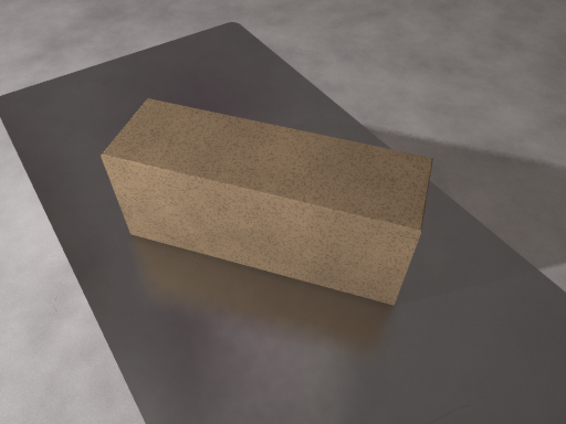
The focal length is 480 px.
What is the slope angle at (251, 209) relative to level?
90°.
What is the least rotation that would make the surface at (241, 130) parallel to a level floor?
0°.
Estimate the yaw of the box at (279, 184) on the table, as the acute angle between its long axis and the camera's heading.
73°.
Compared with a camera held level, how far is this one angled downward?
50°.
